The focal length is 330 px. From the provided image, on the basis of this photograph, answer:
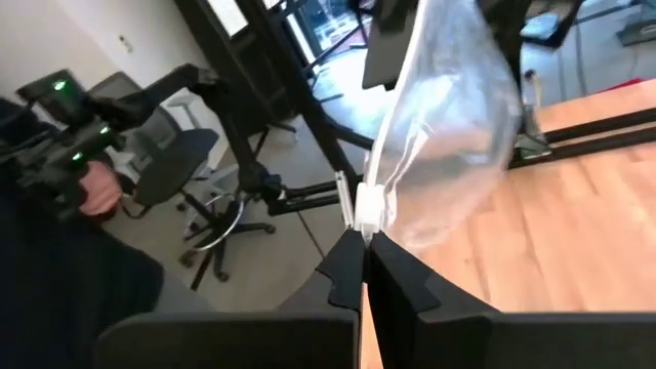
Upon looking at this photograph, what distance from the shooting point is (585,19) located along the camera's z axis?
226.6 cm

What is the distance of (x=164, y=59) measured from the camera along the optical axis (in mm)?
2584

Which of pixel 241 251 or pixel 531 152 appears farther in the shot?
pixel 241 251

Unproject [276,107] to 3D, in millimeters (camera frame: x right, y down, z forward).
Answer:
(-520, -700, 2965)

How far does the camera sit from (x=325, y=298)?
0.062m

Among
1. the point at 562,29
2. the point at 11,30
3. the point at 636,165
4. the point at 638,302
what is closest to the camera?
the point at 562,29

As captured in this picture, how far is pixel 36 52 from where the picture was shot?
7.594ft

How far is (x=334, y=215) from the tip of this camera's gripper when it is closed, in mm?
1821

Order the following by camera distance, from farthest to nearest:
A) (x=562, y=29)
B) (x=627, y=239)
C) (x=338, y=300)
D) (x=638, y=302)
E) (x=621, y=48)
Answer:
(x=621, y=48), (x=627, y=239), (x=638, y=302), (x=562, y=29), (x=338, y=300)

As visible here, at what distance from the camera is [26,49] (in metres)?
2.310

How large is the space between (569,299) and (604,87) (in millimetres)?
1836

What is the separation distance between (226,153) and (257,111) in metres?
0.501

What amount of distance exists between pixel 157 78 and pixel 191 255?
1413 millimetres

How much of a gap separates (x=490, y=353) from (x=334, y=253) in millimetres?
52

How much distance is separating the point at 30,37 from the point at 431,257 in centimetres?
299.6

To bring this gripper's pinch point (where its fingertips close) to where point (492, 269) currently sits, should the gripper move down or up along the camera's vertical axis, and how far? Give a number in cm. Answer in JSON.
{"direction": "down", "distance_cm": 13.3}

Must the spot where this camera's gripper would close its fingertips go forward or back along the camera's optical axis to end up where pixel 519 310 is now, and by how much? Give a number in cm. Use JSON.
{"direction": "forward", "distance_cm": 42.3}

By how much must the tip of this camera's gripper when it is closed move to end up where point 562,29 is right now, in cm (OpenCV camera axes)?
(16.5, -13.9, 14.3)

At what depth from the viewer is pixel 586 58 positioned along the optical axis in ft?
6.585

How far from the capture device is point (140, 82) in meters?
2.459

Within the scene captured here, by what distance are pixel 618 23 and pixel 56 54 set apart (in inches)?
148.74

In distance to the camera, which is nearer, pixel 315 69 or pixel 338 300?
pixel 338 300

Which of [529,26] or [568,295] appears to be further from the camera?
[568,295]

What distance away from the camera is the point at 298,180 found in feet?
7.560

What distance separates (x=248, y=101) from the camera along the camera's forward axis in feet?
9.652

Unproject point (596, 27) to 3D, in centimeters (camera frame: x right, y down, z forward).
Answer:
(173.1, -104.7, 217.4)

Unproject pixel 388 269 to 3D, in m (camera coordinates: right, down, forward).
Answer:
(0.013, 0.019, 0.076)
